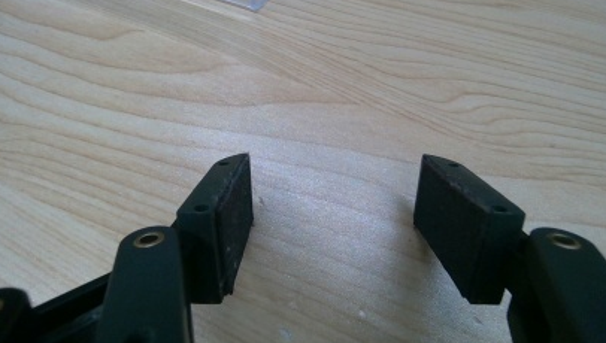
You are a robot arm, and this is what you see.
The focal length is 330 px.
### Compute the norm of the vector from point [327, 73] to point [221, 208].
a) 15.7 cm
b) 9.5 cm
b

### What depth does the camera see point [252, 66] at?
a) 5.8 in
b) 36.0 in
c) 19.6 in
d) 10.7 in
a

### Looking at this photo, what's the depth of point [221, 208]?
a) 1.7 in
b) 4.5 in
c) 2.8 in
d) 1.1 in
c

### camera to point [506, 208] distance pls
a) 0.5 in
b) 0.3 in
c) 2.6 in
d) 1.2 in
c

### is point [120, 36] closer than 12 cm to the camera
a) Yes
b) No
b

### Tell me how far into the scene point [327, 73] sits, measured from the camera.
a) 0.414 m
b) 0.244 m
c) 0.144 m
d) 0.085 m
c

